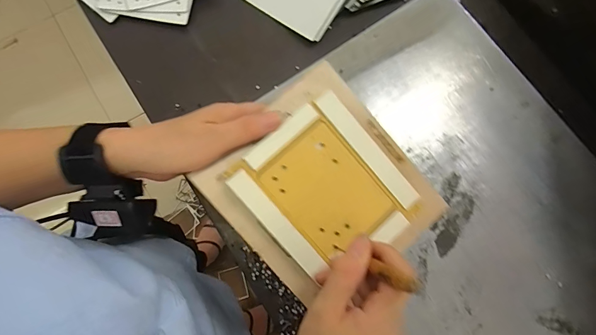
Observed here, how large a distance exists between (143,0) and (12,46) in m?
1.490

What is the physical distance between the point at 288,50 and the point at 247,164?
0.194 m

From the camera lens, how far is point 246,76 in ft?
1.410

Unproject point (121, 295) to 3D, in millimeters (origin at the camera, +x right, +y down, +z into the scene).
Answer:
(-112, 82, 225)

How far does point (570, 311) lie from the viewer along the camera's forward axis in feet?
1.089

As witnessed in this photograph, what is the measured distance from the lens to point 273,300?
1.161 ft

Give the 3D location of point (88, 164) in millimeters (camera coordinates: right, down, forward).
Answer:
(-164, -2, 276)

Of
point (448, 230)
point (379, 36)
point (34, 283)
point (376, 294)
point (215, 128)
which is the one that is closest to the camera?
point (34, 283)

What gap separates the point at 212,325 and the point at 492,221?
30.1 centimetres

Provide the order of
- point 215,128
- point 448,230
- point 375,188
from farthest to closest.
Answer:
point 448,230 → point 375,188 → point 215,128

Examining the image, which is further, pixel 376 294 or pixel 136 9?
pixel 136 9

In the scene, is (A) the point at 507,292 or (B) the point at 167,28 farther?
(B) the point at 167,28

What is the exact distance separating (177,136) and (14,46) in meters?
1.686

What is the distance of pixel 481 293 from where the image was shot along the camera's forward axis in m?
0.333

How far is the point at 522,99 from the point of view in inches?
14.84

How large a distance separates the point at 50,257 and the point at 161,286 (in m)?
0.082

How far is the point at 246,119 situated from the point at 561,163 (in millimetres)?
320

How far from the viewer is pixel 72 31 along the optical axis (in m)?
1.524

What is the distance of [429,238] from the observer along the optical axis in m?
0.344

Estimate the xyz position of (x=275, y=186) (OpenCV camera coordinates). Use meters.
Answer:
(-0.019, 0.016, 0.299)

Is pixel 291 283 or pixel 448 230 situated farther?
pixel 448 230

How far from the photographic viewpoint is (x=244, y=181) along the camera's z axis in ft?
0.965

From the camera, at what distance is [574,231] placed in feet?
1.130
